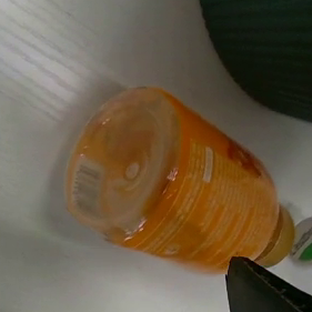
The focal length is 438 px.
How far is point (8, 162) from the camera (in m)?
0.195
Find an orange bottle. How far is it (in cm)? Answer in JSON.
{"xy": [174, 183], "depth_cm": 14.4}
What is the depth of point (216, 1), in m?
0.189
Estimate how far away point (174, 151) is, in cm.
14.5
